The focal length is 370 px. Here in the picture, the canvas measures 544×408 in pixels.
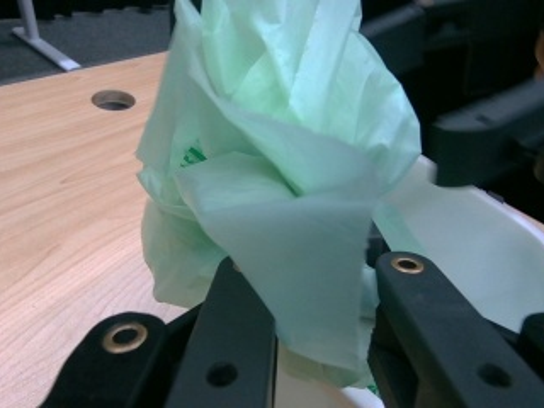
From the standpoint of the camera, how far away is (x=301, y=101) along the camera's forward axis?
0.093 meters

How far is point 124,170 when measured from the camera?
14.21 inches

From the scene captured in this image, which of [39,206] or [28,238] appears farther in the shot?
[39,206]

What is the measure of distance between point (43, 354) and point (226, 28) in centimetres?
23.0

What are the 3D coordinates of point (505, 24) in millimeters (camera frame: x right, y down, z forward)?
(99, -76, 154)

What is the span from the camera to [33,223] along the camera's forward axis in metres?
0.294

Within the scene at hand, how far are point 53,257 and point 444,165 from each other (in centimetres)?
27.6

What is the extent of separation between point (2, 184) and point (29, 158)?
0.039 m

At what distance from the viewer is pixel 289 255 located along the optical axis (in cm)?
7.6

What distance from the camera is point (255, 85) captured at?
9.3 cm

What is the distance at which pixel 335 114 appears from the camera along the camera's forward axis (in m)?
0.097

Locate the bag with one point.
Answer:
(289,179)

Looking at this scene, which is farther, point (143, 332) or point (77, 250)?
point (77, 250)

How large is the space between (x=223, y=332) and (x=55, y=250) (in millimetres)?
269

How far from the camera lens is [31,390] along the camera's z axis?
211mm

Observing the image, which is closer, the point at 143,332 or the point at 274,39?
the point at 143,332

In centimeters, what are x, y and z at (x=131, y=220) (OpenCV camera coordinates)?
(-12.0, 1.4, 31.8)

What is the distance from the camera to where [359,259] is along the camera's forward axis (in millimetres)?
75
